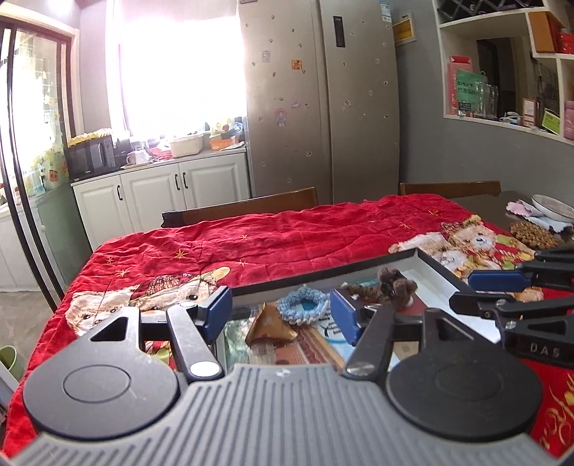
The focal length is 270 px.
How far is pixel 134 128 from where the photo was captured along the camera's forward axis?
1907 millimetres

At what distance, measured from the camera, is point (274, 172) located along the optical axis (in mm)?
1439

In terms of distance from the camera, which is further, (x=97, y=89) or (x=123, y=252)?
(x=97, y=89)

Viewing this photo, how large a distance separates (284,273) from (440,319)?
35.0 cm

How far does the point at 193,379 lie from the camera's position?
5.7 centimetres

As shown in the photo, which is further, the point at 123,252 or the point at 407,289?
the point at 123,252

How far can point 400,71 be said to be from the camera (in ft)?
4.491

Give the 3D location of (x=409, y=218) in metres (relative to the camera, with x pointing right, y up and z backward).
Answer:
(0.288, 0.021, -0.569)

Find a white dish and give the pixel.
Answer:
(554, 208)

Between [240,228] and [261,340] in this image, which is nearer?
[261,340]

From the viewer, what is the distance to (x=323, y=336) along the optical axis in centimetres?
29.1

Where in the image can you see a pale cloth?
[524, 208]

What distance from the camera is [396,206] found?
0.643 meters

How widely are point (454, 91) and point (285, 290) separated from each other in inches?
52.34

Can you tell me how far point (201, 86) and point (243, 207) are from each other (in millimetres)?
1685

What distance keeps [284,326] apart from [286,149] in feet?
4.044

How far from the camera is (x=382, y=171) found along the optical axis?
153.6cm

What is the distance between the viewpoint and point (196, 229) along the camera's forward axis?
58.6 centimetres

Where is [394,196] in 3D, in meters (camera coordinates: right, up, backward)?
(0.308, 0.088, -0.704)
